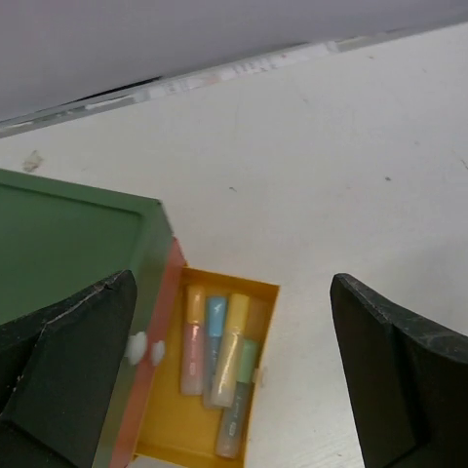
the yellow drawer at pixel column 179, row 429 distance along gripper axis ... 14 millimeters.
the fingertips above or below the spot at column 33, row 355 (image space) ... Above.
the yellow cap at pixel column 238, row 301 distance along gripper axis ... 132 millimeters.
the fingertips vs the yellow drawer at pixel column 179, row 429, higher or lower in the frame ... Higher.
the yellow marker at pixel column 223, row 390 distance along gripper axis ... 45 millimeters.
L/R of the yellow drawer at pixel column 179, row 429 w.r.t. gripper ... Left.
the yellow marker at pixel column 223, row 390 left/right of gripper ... Left.
